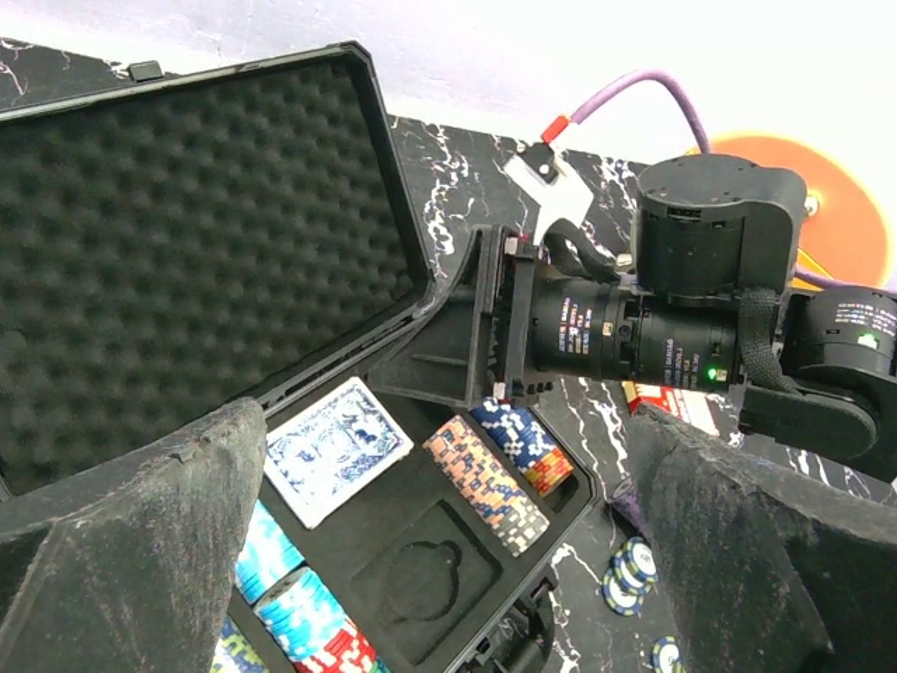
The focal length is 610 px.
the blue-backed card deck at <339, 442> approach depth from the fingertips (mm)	131
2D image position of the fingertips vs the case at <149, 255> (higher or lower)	lower
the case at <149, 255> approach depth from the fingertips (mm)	199
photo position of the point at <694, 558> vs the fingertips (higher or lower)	lower
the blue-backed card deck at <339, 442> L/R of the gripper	left
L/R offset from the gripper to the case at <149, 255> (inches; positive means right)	-7.4
